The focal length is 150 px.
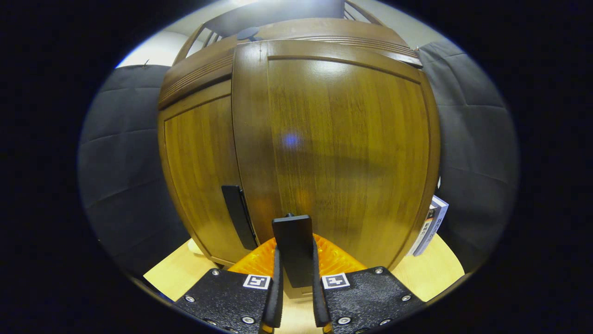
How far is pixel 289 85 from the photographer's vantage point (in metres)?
0.13

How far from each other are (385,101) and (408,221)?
0.20m

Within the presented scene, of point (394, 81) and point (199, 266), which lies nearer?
point (394, 81)

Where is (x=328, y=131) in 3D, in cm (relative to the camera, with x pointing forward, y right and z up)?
(14.6, 3.2, 4.5)

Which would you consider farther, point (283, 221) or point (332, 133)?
point (332, 133)

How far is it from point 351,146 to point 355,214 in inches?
3.83

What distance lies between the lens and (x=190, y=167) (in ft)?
0.71

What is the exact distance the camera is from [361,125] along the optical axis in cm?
13.9

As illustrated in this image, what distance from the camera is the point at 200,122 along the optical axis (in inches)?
7.05

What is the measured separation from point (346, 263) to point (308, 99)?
0.548 ft

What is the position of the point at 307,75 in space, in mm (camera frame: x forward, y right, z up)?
(127, 11, 114)

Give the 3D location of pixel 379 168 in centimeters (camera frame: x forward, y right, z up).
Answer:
(15.1, 9.4, 0.3)

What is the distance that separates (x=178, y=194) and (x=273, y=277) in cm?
32.8

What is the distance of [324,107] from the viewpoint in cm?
13.8

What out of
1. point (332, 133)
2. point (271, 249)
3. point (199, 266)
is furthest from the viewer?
point (199, 266)

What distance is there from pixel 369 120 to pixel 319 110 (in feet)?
0.18

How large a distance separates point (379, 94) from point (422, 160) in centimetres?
10.8

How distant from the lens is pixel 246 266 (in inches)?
3.01

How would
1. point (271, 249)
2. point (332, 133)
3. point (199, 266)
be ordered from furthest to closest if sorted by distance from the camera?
point (199, 266) > point (332, 133) > point (271, 249)

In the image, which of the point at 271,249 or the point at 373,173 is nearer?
the point at 271,249

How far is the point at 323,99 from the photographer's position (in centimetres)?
13.5

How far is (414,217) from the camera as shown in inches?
6.59

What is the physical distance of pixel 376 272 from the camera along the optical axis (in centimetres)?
5.5
